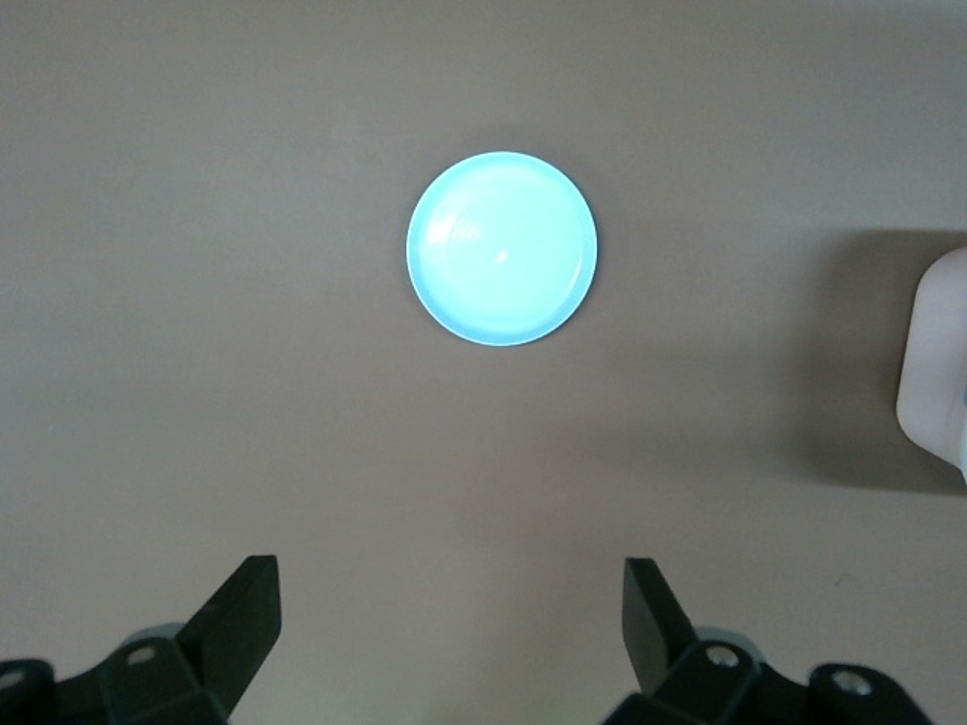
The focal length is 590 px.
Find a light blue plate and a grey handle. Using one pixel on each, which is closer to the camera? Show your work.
Light blue plate: at (502, 246), depth ≈ 58.0 cm
Grey handle: at (940, 363), depth ≈ 50.2 cm
Compare the depths: 50.2 < 58.0
Answer: grey handle
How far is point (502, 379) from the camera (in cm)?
60.8
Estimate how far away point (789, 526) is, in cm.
60.9
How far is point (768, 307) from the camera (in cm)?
57.6
